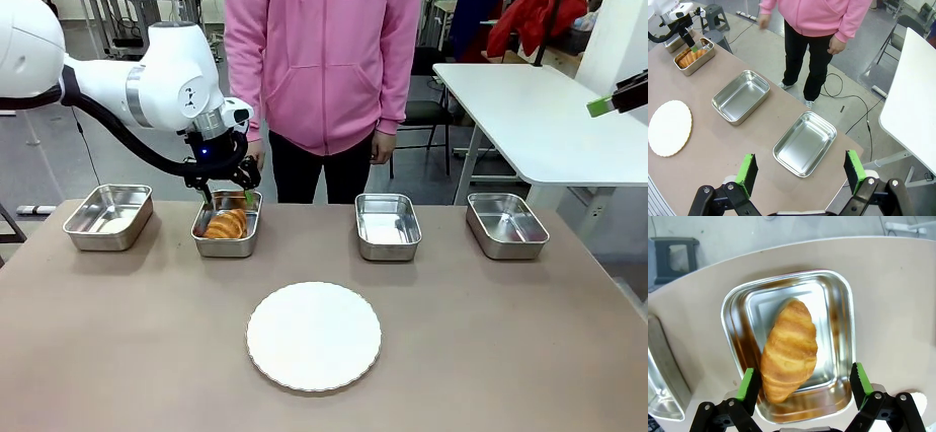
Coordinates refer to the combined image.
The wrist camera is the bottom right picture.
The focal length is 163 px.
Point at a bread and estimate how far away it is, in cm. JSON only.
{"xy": [789, 349], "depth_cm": 17.5}
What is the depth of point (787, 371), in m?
0.178
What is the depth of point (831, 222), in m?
0.934
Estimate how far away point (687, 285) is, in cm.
18.5
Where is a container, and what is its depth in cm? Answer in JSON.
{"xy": [846, 305], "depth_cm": 15.8}
